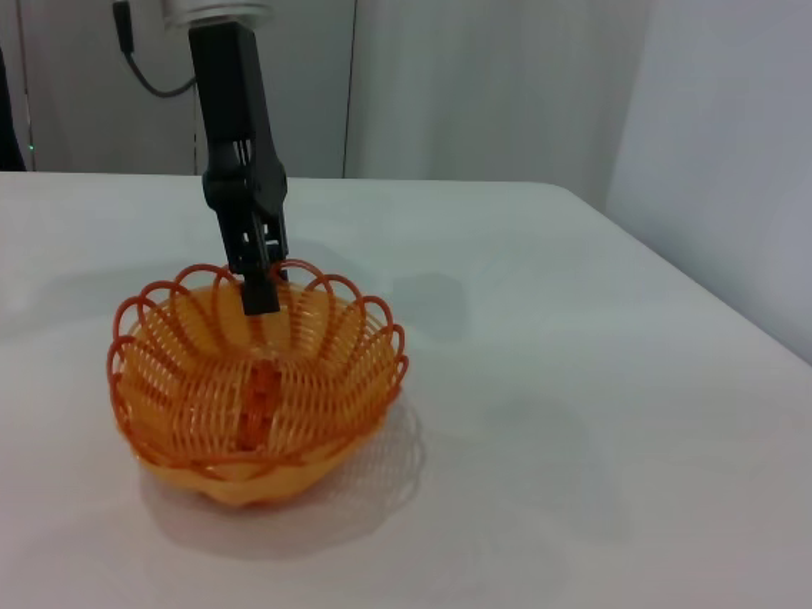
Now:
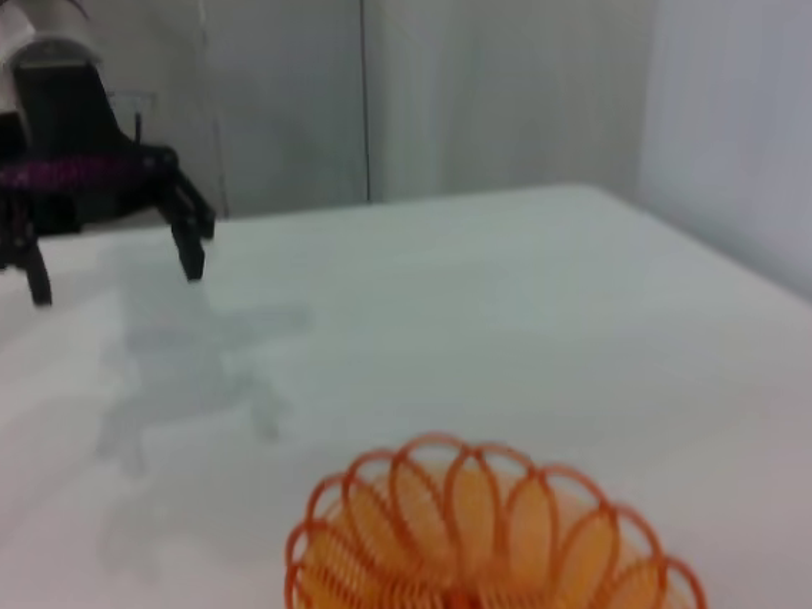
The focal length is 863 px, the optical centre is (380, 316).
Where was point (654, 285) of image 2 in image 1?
[614, 295]
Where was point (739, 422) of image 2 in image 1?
[684, 447]
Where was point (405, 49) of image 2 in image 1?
[394, 27]
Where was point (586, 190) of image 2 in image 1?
[559, 192]
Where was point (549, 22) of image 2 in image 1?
[542, 15]
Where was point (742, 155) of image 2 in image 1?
[720, 173]
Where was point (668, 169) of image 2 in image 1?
[643, 179]
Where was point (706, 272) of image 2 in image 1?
[669, 288]
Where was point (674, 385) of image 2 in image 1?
[621, 401]
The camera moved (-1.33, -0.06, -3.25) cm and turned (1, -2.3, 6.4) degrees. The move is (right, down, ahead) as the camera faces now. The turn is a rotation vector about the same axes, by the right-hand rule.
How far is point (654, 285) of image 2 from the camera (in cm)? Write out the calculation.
Same point in image 1: (614, 295)
Lens distortion: small
Corrected for the turn = (614, 295) rotated by (-1, 2.3, -6.4) degrees = (648, 282)
Parallax in x = 648 - 654 = -6 px, too small to triangulate
Estimated depth ≈ 69.7 cm
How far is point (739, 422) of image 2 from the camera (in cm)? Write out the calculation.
Same point in image 1: (684, 447)
Lens distortion: small
Corrected for the turn = (684, 447) rotated by (-1, 2.3, -6.4) degrees = (738, 427)
Parallax in y = 427 - 422 = 5 px, too small to triangulate
Estimated depth ≈ 51.2 cm
